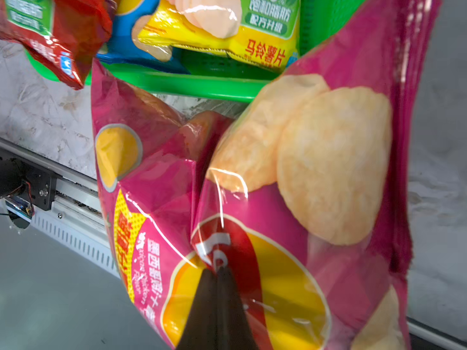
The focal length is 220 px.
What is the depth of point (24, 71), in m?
0.41
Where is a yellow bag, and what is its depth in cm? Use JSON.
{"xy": [227, 10], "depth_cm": 18.4}
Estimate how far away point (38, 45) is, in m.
0.19
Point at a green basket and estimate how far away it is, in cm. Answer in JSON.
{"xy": [214, 82], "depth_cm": 18.1}
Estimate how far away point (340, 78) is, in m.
0.08
